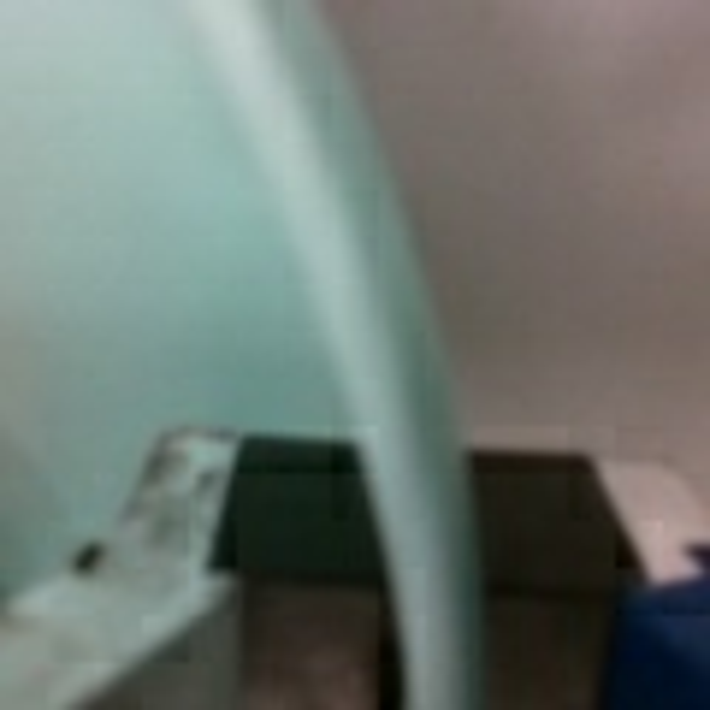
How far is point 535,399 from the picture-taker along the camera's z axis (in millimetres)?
126

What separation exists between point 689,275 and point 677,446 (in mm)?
24

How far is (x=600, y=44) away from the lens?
0.11 meters

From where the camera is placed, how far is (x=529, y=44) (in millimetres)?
112

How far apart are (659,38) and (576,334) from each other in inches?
1.49

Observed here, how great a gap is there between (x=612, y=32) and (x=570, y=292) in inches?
1.27

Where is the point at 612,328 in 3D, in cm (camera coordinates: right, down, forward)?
(3.1, -0.8, 12.2)

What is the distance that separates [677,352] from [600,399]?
1.2 cm

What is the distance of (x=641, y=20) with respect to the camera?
0.11m

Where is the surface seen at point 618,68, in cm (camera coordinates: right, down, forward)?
(2.9, -3.9, 11.2)

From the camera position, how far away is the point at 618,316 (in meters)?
0.12

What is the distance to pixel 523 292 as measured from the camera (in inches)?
4.80

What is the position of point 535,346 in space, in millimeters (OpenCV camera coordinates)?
(21, -5, 124)

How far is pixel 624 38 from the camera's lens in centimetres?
11.1

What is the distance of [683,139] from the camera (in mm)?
114

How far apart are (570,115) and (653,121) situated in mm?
10

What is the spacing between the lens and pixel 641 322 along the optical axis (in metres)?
0.12
